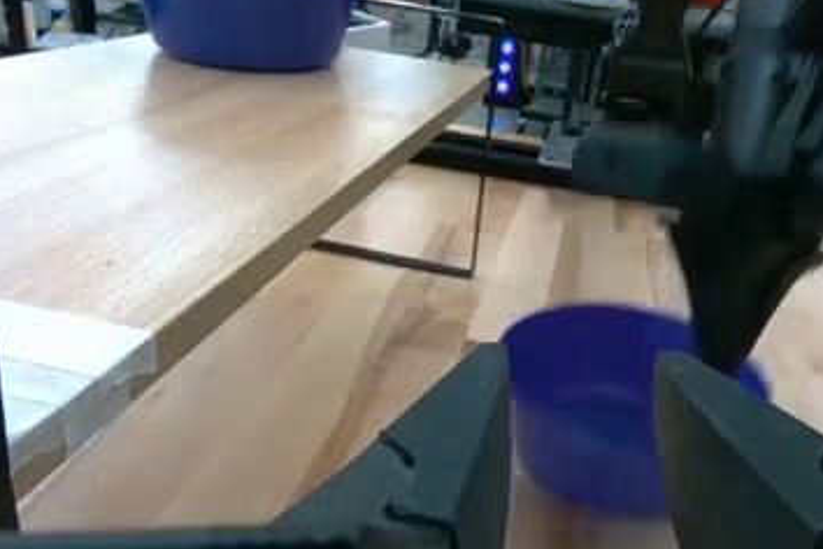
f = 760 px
### Splitting the image down the middle, would the left piece hold more or less of the blue bowl at (233, 22) than the right piece?
More.

### Would rotating the camera to the left push the blue bowl at (233, 22) further from the centre of view?
No.

